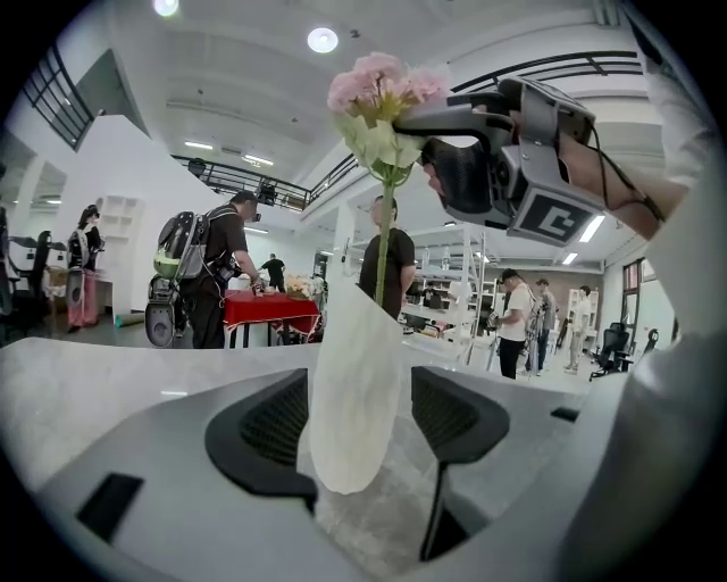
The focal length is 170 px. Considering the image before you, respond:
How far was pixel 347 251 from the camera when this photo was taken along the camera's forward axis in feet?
9.173

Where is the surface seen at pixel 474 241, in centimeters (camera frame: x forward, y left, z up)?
(165.7, -123.8, 51.2)

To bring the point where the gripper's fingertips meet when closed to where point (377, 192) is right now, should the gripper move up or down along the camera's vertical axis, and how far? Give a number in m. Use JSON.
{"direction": "up", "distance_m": 1.574}

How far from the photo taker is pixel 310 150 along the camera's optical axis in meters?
5.406

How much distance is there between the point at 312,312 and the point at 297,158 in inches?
285.70

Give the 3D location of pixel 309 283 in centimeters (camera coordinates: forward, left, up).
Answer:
(141.7, 44.3, 3.7)

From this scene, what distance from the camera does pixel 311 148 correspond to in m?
5.273

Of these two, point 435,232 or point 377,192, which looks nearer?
point 435,232

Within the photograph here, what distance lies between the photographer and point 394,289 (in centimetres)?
117.7

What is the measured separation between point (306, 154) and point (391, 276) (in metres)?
7.180

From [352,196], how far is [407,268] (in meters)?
2.148

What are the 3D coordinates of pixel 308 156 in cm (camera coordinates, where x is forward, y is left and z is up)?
(557.9, 208.6, 516.3)

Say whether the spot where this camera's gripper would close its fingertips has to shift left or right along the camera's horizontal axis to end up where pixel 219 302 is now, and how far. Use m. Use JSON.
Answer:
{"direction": "left", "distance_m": 0.913}

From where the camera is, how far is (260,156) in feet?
17.382

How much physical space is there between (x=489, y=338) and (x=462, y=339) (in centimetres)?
53.1

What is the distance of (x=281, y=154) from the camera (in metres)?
5.384

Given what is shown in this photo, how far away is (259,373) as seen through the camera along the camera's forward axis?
303mm

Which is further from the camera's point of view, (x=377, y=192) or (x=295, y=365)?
(x=377, y=192)

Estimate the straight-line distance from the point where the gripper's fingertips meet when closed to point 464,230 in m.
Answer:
1.631

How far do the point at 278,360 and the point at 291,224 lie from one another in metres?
5.018

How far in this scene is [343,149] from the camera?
4472 mm

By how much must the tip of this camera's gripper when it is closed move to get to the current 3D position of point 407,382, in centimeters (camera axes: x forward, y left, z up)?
(26.6, -10.2, -17.5)

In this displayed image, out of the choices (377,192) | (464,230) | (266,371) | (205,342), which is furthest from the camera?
(377,192)

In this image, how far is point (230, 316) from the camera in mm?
909

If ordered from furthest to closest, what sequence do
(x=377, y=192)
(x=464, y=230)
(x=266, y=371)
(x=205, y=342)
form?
1. (x=377, y=192)
2. (x=464, y=230)
3. (x=205, y=342)
4. (x=266, y=371)

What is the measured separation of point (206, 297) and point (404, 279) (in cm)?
131.1
